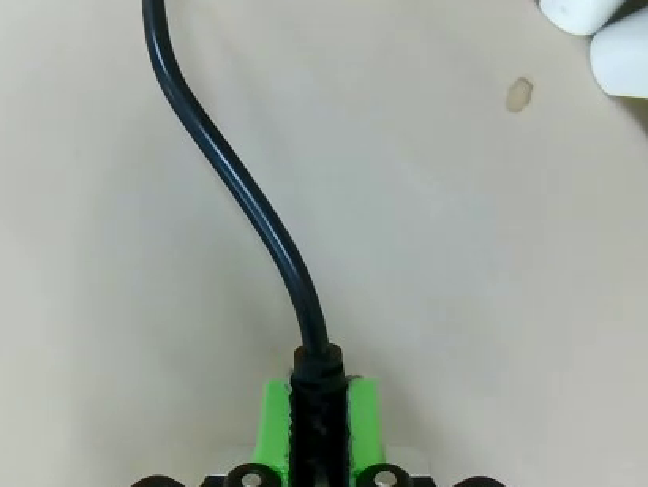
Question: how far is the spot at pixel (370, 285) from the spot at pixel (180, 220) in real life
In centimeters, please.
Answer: approx 7.2 cm

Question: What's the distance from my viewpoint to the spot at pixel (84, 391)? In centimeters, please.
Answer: Depth: 19.4 cm.

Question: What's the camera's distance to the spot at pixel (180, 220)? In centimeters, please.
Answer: Close to 20.1 cm.

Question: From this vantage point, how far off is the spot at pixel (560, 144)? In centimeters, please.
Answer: It's roughly 21.4 cm from the lens.

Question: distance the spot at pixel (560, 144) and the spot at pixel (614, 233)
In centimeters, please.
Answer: I get 4.2 cm.

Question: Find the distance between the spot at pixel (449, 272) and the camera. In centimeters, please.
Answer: It's 20.7 cm away.

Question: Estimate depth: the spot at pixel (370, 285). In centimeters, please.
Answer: Roughly 20.5 cm from the viewpoint.

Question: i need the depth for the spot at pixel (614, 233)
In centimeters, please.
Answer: It's roughly 21.3 cm from the lens.

